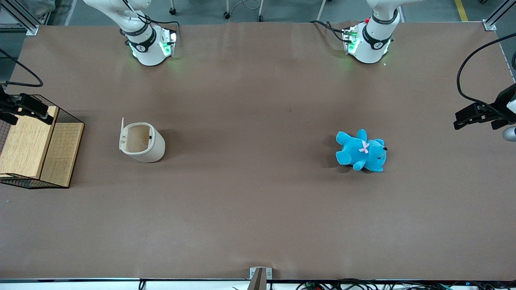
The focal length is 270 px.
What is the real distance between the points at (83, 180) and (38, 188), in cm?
17.4
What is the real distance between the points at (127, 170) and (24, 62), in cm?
82.0
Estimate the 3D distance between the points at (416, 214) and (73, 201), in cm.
135.5
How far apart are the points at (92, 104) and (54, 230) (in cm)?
55.5
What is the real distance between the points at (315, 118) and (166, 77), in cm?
73.1
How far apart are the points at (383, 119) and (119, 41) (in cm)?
133.3
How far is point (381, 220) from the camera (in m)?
1.02
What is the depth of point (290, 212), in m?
1.04
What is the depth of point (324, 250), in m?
0.99
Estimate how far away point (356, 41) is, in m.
1.26
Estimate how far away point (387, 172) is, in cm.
108.4
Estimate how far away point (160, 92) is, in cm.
123.9
